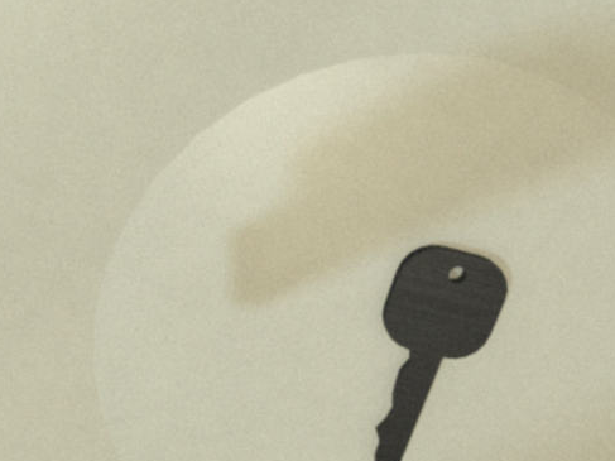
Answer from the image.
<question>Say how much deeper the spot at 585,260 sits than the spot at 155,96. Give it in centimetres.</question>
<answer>2.5</answer>
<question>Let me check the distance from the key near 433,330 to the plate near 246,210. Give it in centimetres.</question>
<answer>5.2</answer>
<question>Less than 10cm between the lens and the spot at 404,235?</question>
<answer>Nope.</answer>
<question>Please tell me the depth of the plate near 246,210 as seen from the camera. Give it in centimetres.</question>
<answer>15.1</answer>
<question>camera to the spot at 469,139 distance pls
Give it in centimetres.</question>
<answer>15.1</answer>
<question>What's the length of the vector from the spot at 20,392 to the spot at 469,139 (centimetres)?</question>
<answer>11.6</answer>
